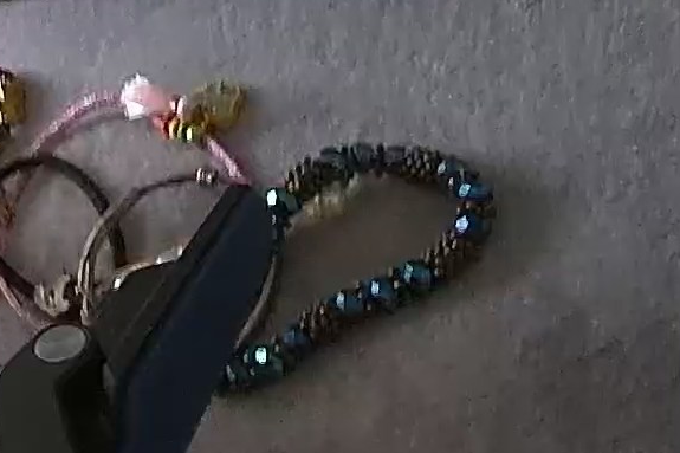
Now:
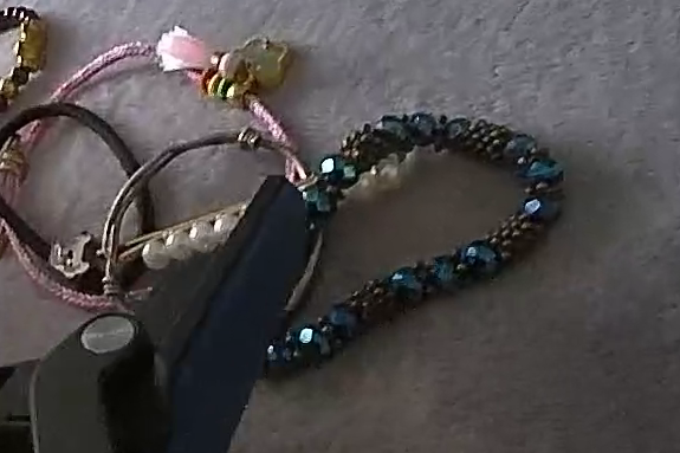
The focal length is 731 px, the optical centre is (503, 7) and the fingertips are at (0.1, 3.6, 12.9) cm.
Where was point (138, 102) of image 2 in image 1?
[109, 149]
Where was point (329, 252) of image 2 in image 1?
[282, 277]
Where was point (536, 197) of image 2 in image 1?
[466, 216]
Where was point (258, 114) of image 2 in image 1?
[215, 153]
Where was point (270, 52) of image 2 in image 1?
[224, 95]
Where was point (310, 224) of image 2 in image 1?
[260, 252]
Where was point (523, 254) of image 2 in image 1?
[456, 271]
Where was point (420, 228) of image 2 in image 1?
[366, 251]
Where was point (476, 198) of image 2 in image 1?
[415, 220]
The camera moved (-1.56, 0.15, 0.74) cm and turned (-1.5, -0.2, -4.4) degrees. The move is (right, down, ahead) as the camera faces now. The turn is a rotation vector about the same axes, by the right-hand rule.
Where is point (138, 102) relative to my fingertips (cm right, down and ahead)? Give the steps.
Match in image 1: (109, 149)
Lens distortion: too large to triangulate
Depth by eye ~ 16.2 cm
Right of the camera ~ -8.9 cm
Down from the camera ~ 2.3 cm
Offset = (right, down, depth) - fingertips = (-8.9, 2.3, 16.2) - (0.1, 3.6, 12.9) = (-9.0, -1.3, 3.3) cm
If I closed now, would that point be between the fingertips? no
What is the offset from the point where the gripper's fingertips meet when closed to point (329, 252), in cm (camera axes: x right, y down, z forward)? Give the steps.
Match in image 1: (282, 277)
Lens distortion: too large to triangulate
Depth by eye ~ 12.9 cm
Right of the camera ~ -3.3 cm
Down from the camera ~ 4.6 cm
Offset = (right, down, depth) - fingertips = (-3.3, 4.6, 12.9) - (0.1, 3.6, 12.9) = (-3.4, 1.0, 0.0) cm
If I closed now, would that point be between the fingertips? maybe
